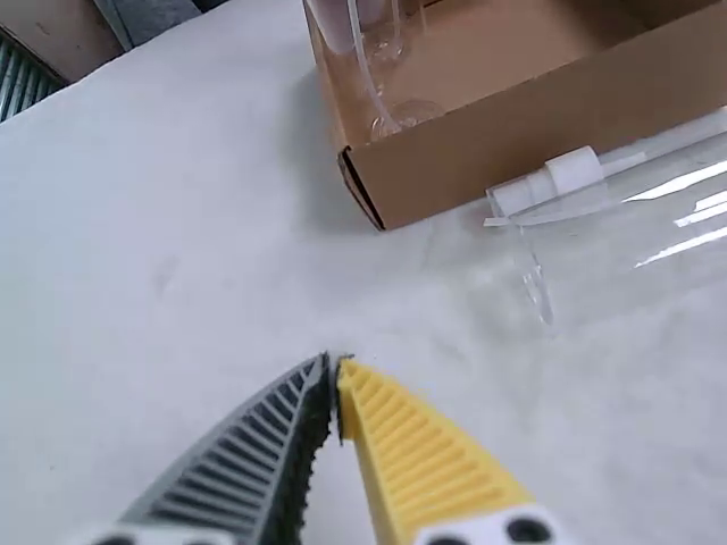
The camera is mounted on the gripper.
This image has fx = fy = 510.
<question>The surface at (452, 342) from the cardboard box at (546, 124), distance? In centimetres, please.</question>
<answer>10.7</answer>
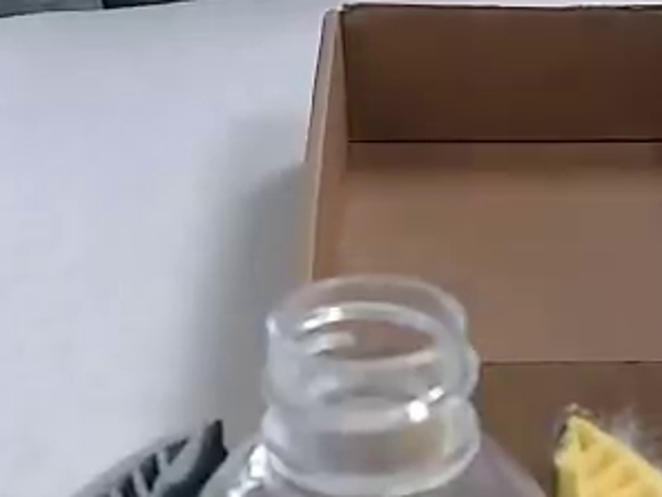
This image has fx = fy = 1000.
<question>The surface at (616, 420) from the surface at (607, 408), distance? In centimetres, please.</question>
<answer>0.4</answer>
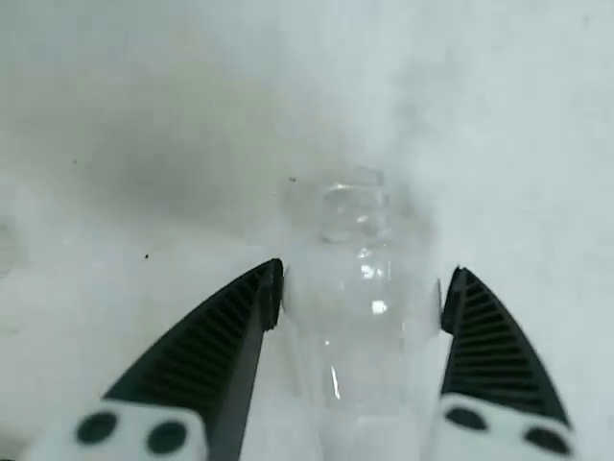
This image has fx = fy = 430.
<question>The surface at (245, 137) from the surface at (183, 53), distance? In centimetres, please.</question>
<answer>2.8</answer>
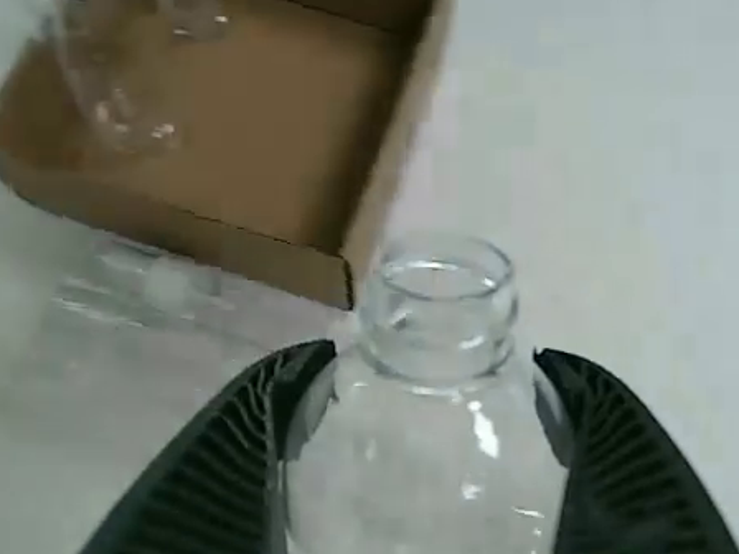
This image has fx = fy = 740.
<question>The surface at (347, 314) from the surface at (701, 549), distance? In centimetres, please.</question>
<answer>26.6</answer>
